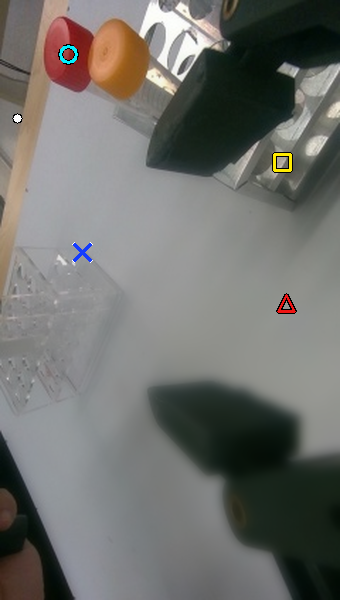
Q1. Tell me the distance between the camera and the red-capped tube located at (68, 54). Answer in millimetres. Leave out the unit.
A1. 110

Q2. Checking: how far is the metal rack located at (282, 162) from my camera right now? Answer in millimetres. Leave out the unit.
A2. 153

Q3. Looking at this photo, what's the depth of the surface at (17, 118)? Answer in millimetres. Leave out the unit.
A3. 1873

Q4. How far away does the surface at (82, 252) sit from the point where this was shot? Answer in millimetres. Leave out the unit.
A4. 332

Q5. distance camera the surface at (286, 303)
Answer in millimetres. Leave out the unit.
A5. 198

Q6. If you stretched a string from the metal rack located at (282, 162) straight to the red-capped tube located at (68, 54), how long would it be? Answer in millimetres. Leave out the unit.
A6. 104

